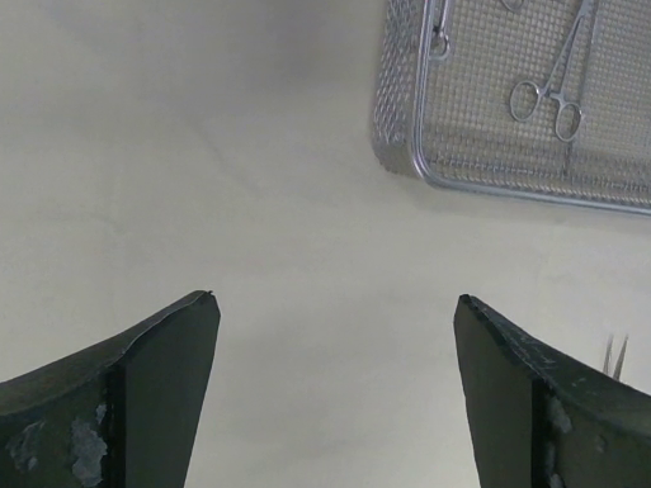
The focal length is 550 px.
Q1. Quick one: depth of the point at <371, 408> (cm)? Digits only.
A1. 38.2

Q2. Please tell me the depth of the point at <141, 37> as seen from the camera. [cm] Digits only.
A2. 29.0

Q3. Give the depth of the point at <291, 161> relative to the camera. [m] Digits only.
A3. 0.328

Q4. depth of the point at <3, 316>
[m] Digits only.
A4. 0.296

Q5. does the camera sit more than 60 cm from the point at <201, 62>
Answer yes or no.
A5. No

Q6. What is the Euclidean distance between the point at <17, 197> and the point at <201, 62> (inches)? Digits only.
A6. 4.6

